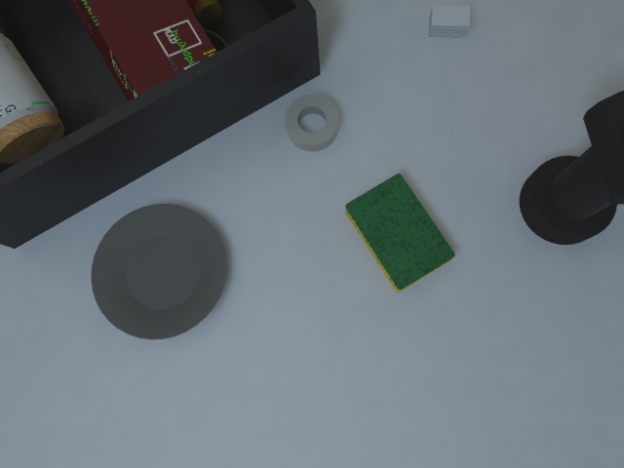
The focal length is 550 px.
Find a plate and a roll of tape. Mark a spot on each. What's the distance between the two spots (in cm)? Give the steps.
Plate: pixel (159, 271), depth: about 59.6 cm
Roll of tape: pixel (312, 107), depth: about 61.8 cm
Difference across the image: about 24.7 cm
Depth difference = 61.8 - 59.6 = 2.2 cm
Straight-line distance = sqrt(difference across the image^2 + depth difference^2) = sqrt(24.7^2 + 2.2^2) = 24.8 cm
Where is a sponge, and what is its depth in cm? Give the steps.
Location: (399, 232)
Opposite edges: (372, 189), (426, 275)
Apparent size = sqrt((426 - 372)^2 + (275 - 189)^2) = 102 px
Real size: about 10.5 cm
Distance = focal length * real size / apparent size = 550 * 10.5 / 102 = 56.6 cm
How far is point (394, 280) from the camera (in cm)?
55.7
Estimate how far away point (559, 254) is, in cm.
58.2
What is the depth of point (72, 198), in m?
0.587
